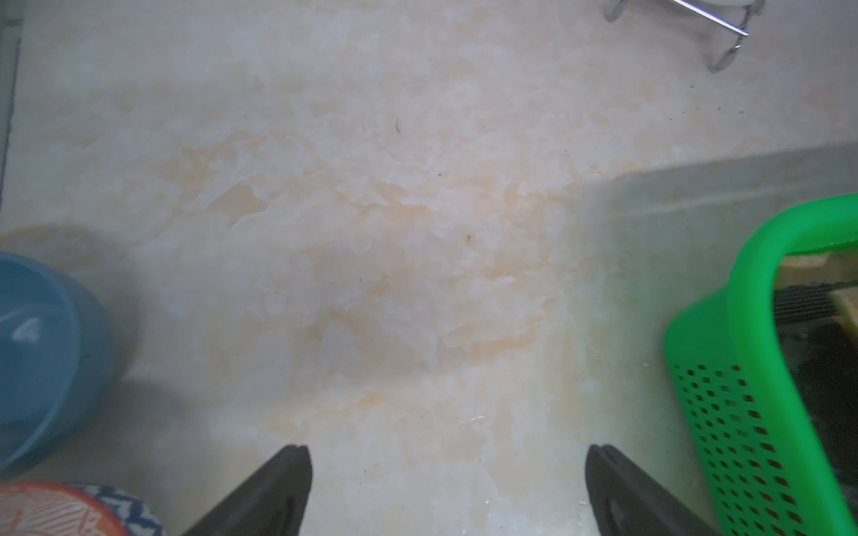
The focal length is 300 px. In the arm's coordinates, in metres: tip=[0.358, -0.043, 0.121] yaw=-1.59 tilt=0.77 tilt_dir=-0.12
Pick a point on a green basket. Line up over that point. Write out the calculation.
Green basket: at (770, 477)
Going straight down, the gripper lands at: (423, 415)
Gap right in the picture ≈ 0.164 m
Gap up in the picture ≈ -0.023 m
Picture right, in the arm's axes = (cos(yaw), sin(yaw)) = (cos(-1.59), sin(-1.59)) = (-0.019, -1.000)
Picture up, in the arm's axes = (-sin(yaw), cos(yaw)) = (1.000, -0.019)
Move = gap right × picture right + gap up × picture up = 0.164 × (-0.019, -1.000) + (-0.023) × (1.000, -0.019) = (-0.026, -0.164) m
Goal = tip + move = (0.358, -0.043) + (-0.026, -0.164) = (0.332, -0.207) m
Distance to move = √((-0.026)² + (-0.164)²) = 0.166 m
Lined up already (within 0.02 m)? 0.166 ≥ 0.02, so no
